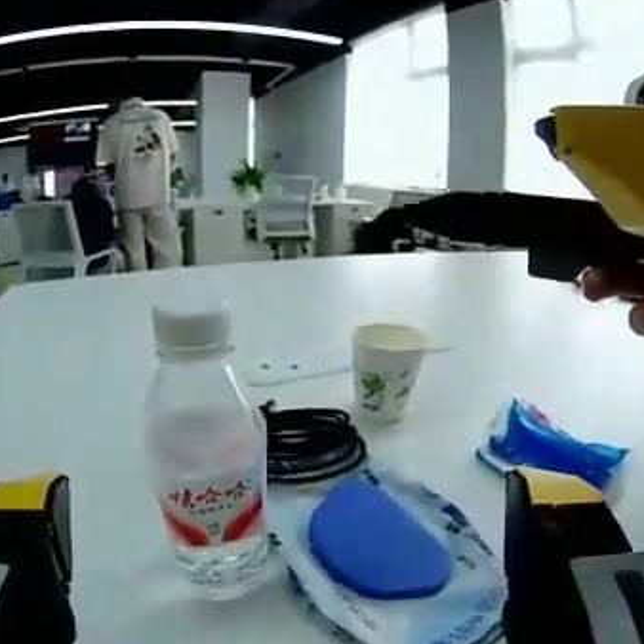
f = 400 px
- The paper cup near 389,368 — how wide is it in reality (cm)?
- Approx. 6 cm
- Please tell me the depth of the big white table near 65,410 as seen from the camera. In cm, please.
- Approx. 37 cm
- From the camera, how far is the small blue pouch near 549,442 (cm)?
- Approx. 28 cm
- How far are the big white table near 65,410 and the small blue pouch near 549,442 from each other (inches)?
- Approx. 18 in
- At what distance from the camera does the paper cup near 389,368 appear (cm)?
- Approx. 35 cm
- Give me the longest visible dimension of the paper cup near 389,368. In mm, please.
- Approx. 96 mm
